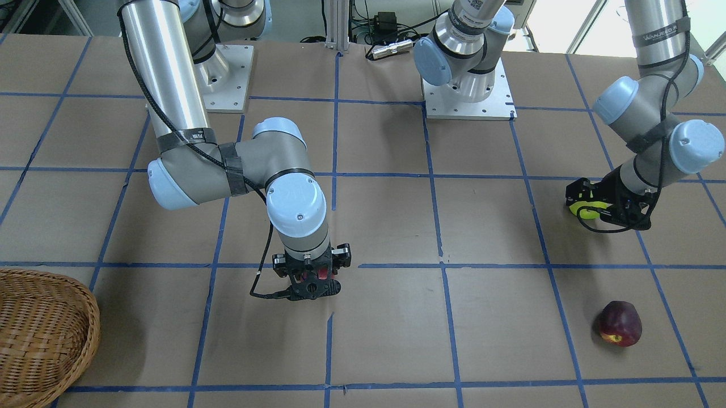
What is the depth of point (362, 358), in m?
0.763
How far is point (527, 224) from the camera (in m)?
0.927
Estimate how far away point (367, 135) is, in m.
1.038
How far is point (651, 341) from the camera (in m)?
0.801
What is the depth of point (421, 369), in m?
0.757
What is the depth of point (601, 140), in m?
1.071
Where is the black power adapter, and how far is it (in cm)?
(384, 31), 225.6 cm
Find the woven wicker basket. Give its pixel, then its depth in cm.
(50, 324), 74.6 cm
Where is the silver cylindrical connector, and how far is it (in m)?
(398, 47), 1.175 m
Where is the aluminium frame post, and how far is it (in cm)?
(337, 11), 109.1 cm
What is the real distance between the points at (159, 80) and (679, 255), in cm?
110.0
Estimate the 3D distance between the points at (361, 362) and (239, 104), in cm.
71.9
